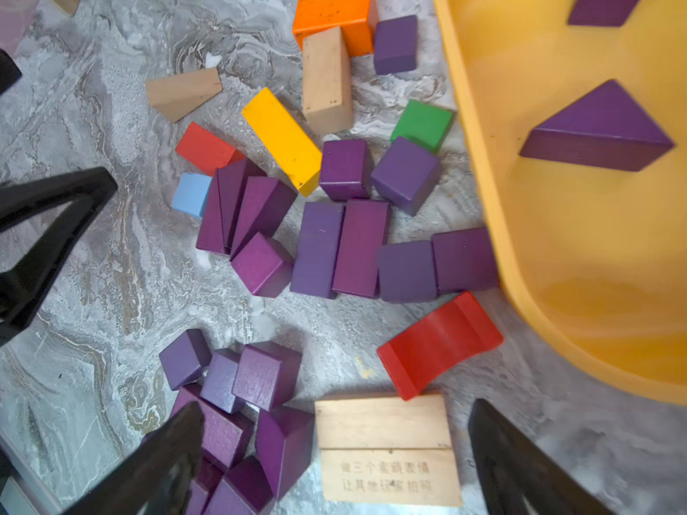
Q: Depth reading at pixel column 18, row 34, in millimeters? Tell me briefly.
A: Approximately 397 mm.
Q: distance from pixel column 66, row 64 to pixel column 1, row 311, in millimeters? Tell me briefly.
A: About 398 mm.
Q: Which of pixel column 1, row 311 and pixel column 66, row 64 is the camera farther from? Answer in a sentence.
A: Pixel column 66, row 64 is further away.
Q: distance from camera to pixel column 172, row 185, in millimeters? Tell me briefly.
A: Close to 261 mm.
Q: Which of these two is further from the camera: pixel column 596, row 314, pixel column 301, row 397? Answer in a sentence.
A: The more distant is pixel column 301, row 397.
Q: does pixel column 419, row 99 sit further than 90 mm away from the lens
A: Yep
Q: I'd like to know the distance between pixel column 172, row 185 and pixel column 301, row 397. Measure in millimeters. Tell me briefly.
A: About 210 mm apart.
